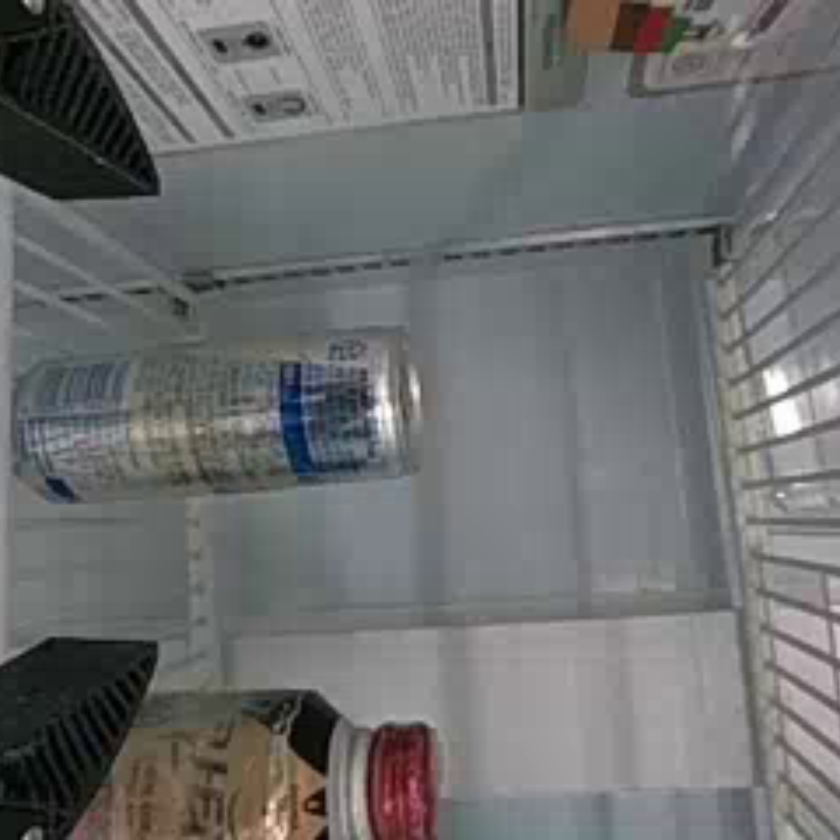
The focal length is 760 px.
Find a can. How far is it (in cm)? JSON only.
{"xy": [260, 414], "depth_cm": 24.3}
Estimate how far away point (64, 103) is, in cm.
13.5
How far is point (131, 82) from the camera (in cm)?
23.0
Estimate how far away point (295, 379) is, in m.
0.244
